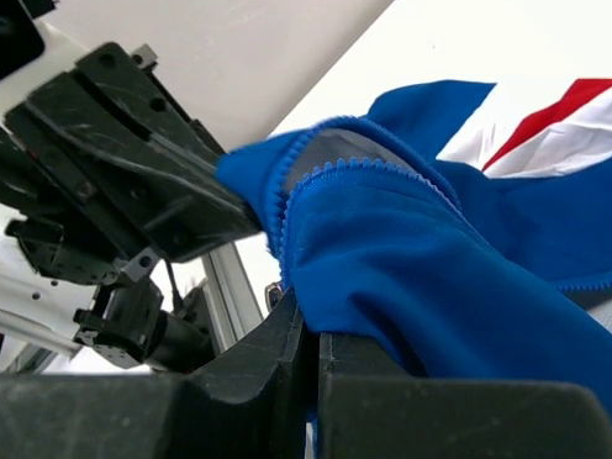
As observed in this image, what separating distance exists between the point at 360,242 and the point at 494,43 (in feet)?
1.60

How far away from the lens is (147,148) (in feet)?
0.70

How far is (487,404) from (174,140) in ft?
0.66

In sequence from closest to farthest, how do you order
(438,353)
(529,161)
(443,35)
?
(438,353)
(529,161)
(443,35)

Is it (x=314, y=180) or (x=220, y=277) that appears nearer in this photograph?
(x=314, y=180)

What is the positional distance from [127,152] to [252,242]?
1.425 feet

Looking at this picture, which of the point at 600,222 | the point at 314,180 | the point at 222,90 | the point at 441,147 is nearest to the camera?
the point at 314,180

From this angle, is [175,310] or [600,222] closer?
[600,222]

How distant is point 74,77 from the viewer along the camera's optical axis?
231 millimetres

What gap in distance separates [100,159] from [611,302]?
29.0cm

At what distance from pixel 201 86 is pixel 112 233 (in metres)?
0.54

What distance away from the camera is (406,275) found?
0.11 meters

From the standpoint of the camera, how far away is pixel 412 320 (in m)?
0.10

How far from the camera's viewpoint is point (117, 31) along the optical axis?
0.67m

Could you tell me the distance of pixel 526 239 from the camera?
0.32m

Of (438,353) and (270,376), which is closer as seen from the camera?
(270,376)

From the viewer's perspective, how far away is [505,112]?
0.44 meters

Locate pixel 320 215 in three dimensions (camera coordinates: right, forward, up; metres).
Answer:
(0.004, 0.127, 0.004)

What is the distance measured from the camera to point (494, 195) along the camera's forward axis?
338 millimetres

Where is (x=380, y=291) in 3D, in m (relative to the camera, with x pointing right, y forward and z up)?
(0.016, 0.104, -0.013)

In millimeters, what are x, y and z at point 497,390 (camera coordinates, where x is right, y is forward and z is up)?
(13, 32, -11)

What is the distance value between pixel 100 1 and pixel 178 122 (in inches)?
21.07

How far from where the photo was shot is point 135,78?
9.15 inches
